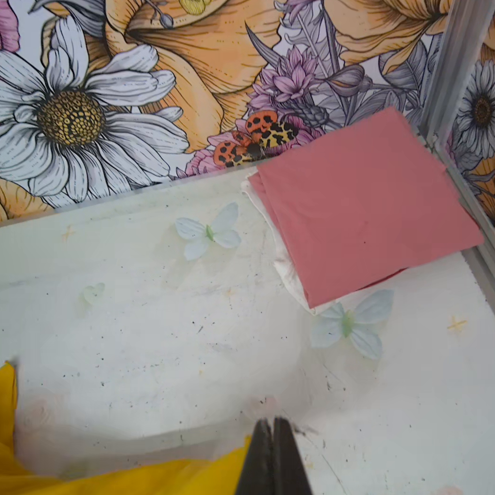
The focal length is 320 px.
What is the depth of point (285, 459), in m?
0.07
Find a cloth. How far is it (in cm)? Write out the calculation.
Location: (358, 195)
Edge pixels: (282, 242), (445, 170)
Size in pixels = √((445 - 282)² + (242 - 170)²) = 178 px
Physical size ≈ 23.3 cm
Depth = focal length · physical size / size in pixels = 320 · 23.3 / 178 = 41.9 cm
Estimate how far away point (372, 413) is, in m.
0.34
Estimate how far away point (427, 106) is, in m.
0.53
